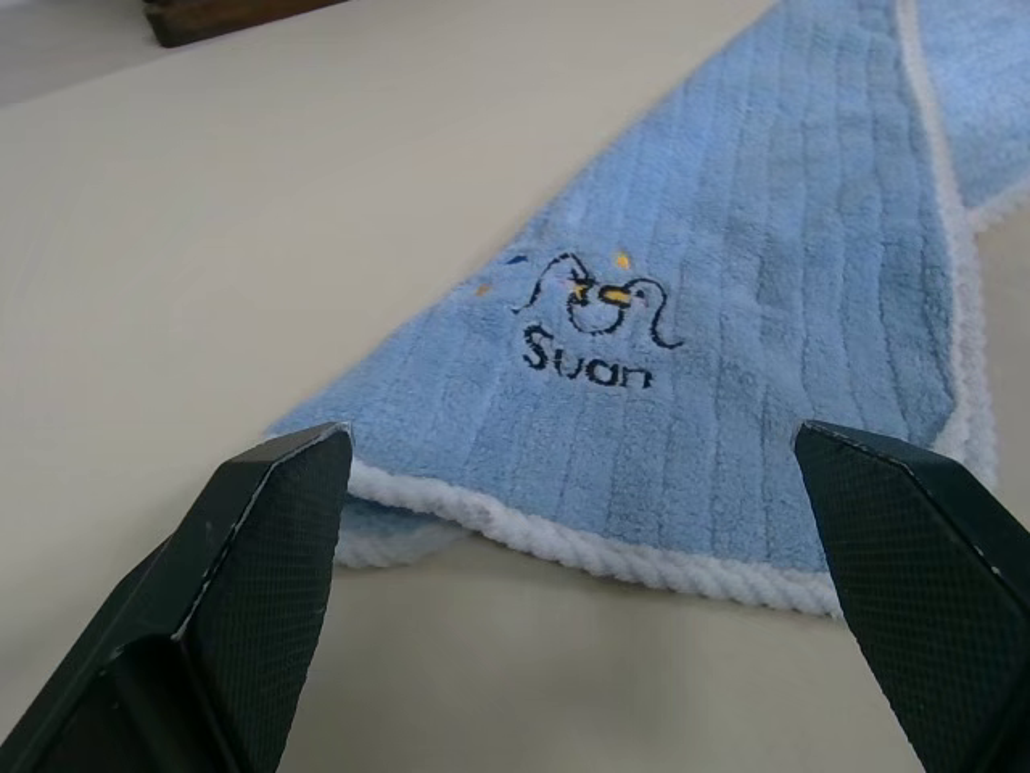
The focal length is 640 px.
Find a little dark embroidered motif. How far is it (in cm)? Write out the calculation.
Pixel: (605, 374)
Edge pixels: (525, 342), (629, 386)
Size in the image = √((629 - 525)² + (386 - 342)²) = 113 px
Physical size ≈ 3.2 cm
Distance = focal length × physical size / size in the image = 640 × 3.2 / 113 = 18.1 cm
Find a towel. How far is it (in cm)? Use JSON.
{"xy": [757, 266], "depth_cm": 19.8}
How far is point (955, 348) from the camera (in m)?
0.175
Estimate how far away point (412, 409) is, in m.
0.168
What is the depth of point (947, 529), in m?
0.066
